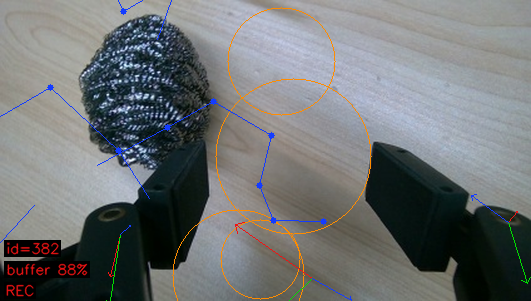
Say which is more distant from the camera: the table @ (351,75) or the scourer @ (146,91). The table is the more distant one.
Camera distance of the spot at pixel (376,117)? Somewhere near 13.5cm.
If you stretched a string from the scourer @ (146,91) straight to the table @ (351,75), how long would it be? The distance is about 9.7cm.
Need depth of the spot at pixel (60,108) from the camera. 15.6cm from the camera.
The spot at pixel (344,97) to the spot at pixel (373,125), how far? About 2.0cm apart.
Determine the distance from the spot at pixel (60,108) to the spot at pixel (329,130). Somewhere around 15.2cm.
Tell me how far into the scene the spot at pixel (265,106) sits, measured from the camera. Close to 14.2cm.
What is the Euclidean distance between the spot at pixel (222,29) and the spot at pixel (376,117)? They're about 9.5cm apart.
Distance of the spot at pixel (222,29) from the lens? The depth is 15.0cm.
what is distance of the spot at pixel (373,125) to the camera The depth is 13.5cm.
